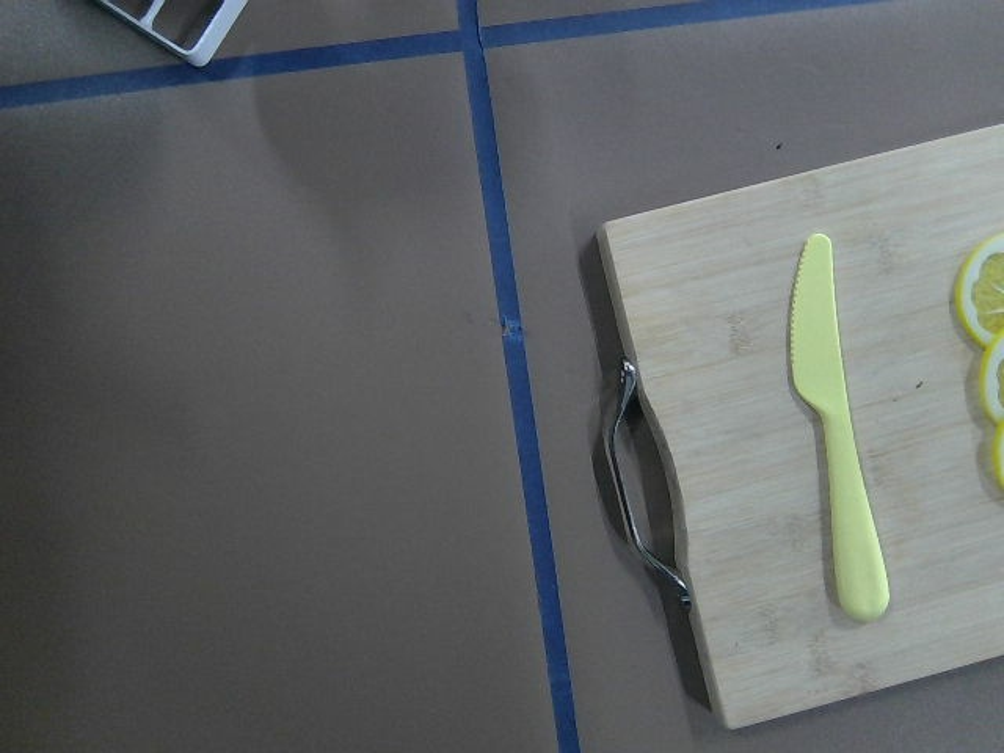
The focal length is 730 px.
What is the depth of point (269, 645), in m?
0.334
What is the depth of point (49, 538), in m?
0.328
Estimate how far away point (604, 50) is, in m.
0.341
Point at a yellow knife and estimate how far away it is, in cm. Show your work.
Pixel: (835, 440)
Edges: (801, 252), (863, 622)
Size in pixels = sqrt((863 - 801)^2 + (622 - 252)^2) = 375 px
Physical size ≈ 17.0 cm
Depth = focal length * physical size / size in pixels = 730 * 17.0 / 375 = 33.1 cm
